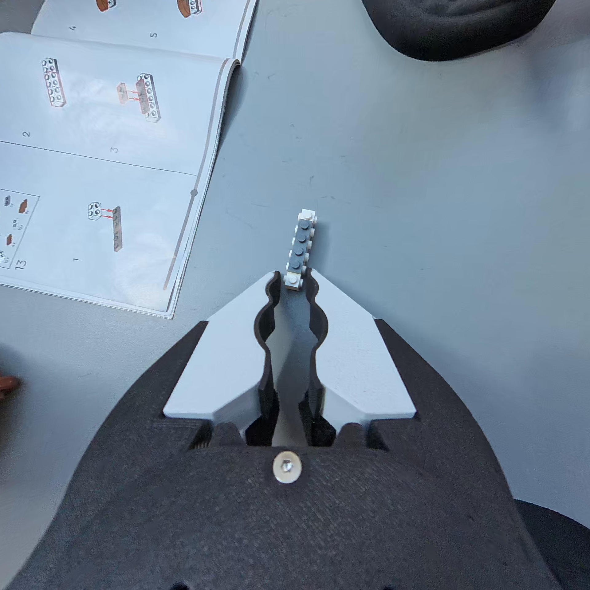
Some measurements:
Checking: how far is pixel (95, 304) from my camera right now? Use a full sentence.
The z-distance from the camera to pixel (95, 304) is 6.3 in.
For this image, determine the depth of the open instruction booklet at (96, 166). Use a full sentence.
The image puts the open instruction booklet at (96, 166) at a depth of 6.9 in.
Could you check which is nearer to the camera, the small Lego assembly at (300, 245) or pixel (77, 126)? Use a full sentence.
Of the small Lego assembly at (300, 245) and pixel (77, 126), nearest the camera position is the small Lego assembly at (300, 245).
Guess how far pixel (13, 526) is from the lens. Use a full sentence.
Pixel (13, 526) sits 5.5 in from the camera.
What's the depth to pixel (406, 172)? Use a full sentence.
Along the camera's viewing axis, pixel (406, 172) is 6.4 in out.
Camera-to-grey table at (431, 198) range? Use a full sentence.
From the lens, the grey table at (431, 198) is about 6.3 in away.
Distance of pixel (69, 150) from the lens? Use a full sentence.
The z-distance from the camera to pixel (69, 150) is 7.0 in.
